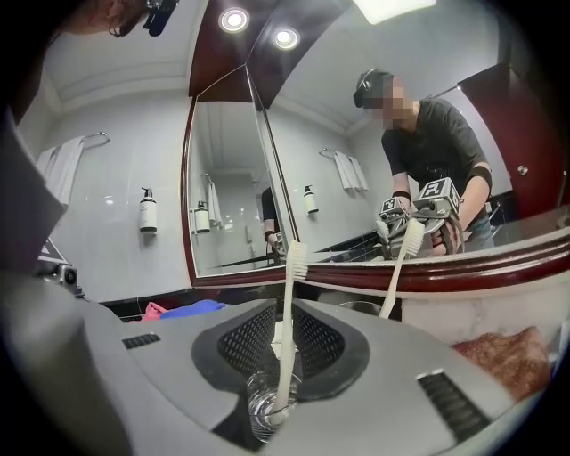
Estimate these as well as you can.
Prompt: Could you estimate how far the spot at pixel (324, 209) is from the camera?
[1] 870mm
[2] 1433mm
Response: 1

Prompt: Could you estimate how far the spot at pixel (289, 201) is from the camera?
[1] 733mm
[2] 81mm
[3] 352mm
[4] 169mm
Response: 1

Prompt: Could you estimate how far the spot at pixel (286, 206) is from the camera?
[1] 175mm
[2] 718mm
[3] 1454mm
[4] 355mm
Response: 2

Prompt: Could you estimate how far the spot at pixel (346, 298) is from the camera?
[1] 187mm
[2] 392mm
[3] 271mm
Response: 1

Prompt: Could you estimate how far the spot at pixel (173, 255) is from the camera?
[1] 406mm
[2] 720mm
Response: 1

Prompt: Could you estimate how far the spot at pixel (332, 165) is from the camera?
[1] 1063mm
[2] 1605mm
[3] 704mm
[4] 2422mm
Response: 1

